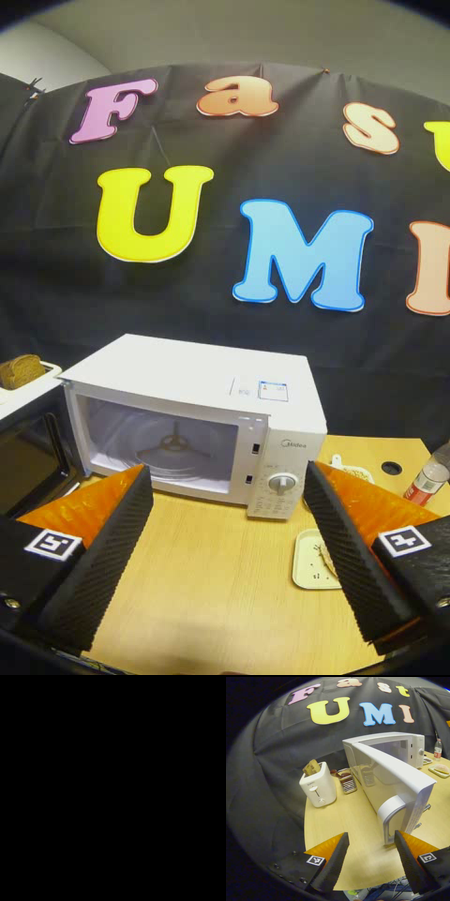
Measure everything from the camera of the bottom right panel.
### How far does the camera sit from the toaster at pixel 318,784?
0.430 metres

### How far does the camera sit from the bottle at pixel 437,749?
0.405 metres

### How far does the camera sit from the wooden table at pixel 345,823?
0.375 metres

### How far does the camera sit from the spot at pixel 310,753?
0.703 metres

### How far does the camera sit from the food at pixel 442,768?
0.341 metres

